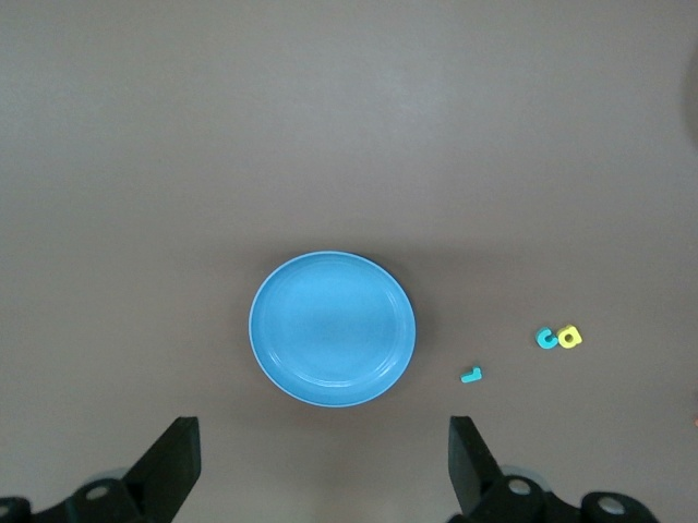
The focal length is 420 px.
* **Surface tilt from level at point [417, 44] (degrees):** 0
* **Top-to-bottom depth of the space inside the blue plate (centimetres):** 2.1
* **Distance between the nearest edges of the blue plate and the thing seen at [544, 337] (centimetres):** 14.6
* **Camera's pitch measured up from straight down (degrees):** 13
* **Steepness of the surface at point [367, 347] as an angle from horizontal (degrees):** 3
